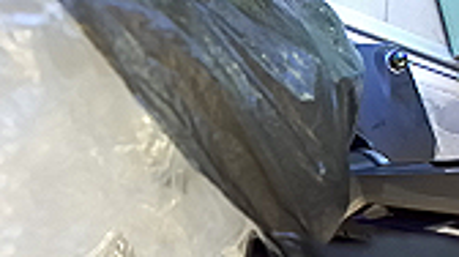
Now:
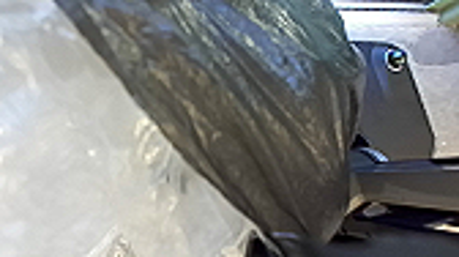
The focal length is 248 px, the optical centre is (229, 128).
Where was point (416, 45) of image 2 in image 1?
[443, 110]
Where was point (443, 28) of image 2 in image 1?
out of view
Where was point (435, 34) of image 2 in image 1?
out of view
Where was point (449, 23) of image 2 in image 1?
out of view
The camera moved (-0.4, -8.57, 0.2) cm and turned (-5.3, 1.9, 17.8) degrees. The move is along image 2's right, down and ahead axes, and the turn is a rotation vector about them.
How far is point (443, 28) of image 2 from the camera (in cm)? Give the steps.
Same point in image 1: out of view, so can't triangulate
Depth ≈ 109.3 cm
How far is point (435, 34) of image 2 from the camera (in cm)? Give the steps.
Same point in image 1: out of view, so can't triangulate
Depth ≈ 107.7 cm
